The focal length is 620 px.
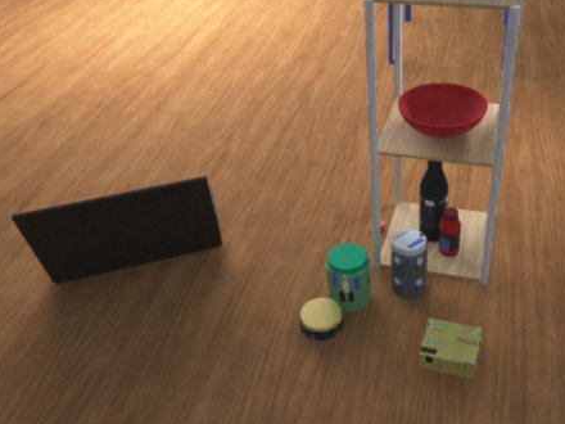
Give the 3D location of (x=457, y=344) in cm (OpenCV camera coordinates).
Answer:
(31.3, 23.8, 107.7)

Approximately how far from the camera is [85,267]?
1375 mm

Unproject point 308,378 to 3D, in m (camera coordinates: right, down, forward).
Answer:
(0.049, 0.298, 1.115)

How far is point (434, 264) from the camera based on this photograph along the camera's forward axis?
4.219ft

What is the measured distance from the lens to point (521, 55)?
2.016m

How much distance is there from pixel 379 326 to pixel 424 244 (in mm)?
182

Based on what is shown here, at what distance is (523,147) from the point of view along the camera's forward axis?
62.78 inches

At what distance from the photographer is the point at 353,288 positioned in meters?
1.174

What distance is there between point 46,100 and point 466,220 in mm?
1419

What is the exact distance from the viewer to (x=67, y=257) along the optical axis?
4.386ft

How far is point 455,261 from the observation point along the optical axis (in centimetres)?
128.4

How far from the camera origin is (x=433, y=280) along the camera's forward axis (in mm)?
1258

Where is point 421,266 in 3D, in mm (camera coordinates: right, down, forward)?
(269, 106, 1171)

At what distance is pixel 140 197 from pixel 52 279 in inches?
11.71

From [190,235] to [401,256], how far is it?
47.3 centimetres

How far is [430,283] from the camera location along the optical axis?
4.112ft

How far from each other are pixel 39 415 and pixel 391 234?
76.1cm

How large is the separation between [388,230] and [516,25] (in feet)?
1.993
